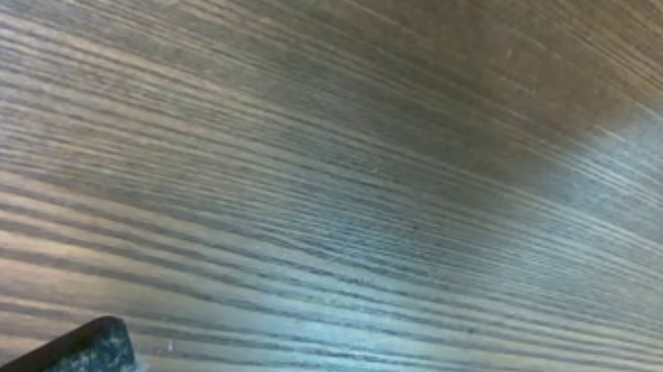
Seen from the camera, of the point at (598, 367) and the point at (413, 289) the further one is the point at (598, 367).
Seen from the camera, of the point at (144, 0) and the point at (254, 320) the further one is the point at (254, 320).
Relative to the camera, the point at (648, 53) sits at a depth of 21.2 centimeters.
